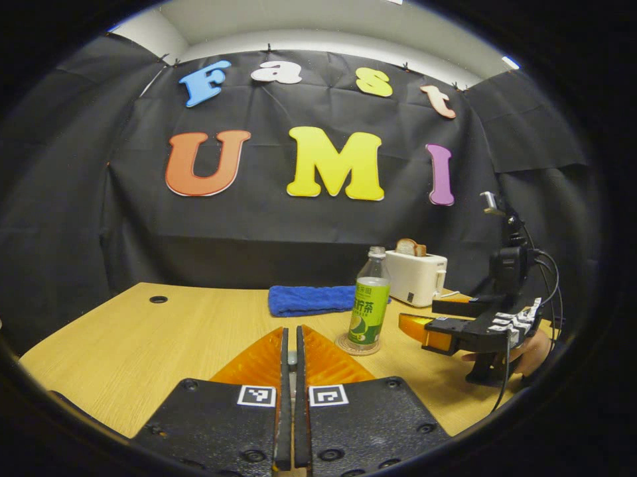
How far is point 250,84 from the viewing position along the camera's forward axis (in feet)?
2.136

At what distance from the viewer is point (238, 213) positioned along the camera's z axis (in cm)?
62.9

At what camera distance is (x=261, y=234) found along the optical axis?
2.092ft

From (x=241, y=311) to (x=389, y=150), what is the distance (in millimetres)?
794

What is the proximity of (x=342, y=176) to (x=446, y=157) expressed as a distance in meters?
0.512

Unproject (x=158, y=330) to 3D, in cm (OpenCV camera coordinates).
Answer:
(-30.6, 20.7, 29.1)

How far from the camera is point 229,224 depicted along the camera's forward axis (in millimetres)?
621

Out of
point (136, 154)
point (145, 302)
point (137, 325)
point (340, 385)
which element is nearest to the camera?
point (340, 385)

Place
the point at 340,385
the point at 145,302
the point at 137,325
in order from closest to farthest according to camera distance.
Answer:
the point at 340,385 < the point at 137,325 < the point at 145,302

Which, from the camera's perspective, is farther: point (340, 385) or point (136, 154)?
point (136, 154)

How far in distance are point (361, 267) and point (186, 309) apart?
555 mm

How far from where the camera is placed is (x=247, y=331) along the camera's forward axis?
1.208 feet

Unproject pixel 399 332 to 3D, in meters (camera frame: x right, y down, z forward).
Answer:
(0.184, 0.228, 0.398)

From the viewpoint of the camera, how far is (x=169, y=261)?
0.581 meters

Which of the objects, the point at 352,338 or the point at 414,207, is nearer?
the point at 352,338

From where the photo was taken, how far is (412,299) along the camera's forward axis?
1.750 ft

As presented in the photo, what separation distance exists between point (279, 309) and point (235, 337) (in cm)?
13.9

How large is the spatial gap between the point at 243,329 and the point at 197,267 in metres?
0.348

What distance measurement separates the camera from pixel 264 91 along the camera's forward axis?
0.659 metres

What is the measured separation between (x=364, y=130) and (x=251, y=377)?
0.866 meters

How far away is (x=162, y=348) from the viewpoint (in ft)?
0.785

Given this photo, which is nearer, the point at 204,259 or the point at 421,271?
the point at 421,271

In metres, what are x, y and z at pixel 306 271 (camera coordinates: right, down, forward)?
(-0.038, 0.120, 0.671)
